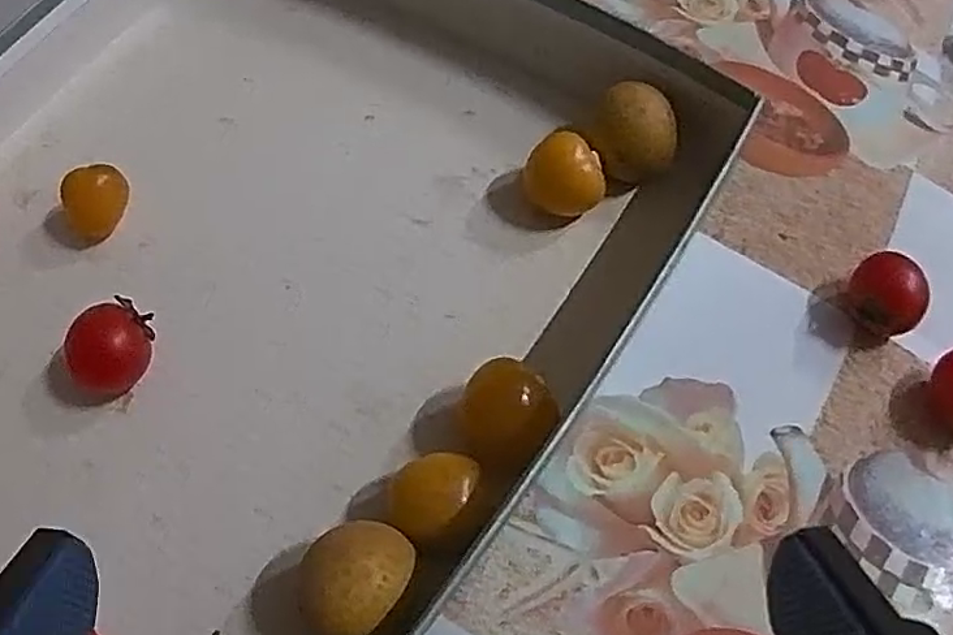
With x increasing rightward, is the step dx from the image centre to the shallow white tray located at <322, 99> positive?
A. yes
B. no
B.
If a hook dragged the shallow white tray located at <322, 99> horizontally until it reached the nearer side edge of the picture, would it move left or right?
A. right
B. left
B.
